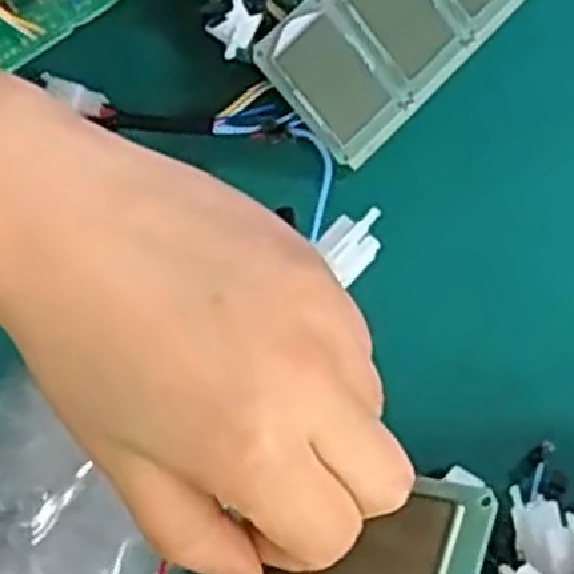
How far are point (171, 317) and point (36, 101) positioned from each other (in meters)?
0.066

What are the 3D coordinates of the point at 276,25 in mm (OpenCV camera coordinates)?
(-5, -129, 517)

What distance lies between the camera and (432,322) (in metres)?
0.524

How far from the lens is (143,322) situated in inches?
9.55

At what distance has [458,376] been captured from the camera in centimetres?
51.8

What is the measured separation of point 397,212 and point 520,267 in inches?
2.65

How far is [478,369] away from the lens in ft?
1.698

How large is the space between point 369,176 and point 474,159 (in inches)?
2.15

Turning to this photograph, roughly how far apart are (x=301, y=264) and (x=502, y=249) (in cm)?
27.9

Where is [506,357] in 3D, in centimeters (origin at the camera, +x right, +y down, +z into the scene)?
(10.8, 3.5, 51.8)

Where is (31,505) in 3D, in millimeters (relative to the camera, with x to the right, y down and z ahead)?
(-119, 101, 489)

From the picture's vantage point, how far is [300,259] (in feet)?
0.891

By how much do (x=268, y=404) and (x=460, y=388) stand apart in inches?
11.43

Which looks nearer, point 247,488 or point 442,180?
point 247,488

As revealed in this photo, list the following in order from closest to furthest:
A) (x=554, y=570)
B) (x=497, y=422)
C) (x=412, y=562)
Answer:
(x=412, y=562) < (x=554, y=570) < (x=497, y=422)

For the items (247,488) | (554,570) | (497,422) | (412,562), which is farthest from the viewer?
(497,422)

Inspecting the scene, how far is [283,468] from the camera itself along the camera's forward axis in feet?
0.805

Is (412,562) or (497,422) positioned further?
(497,422)

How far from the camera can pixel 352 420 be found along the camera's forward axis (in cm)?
26.5

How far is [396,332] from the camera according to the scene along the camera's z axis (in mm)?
525

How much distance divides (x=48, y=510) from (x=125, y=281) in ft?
0.886

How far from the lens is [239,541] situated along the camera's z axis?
28.2 cm

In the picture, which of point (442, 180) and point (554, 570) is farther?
point (442, 180)
